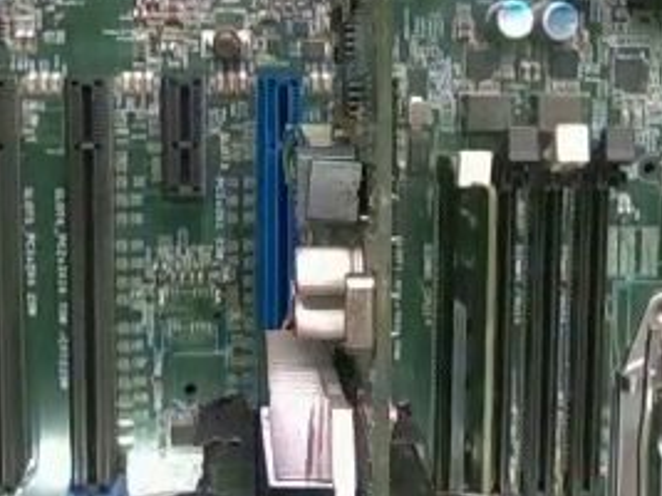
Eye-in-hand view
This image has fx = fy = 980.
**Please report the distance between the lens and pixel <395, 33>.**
Approx. 0.212 meters

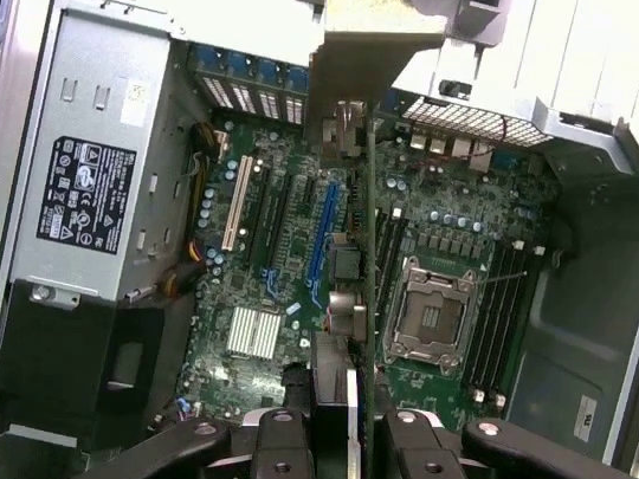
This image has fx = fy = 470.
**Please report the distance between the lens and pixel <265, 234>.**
Approx. 0.428 meters

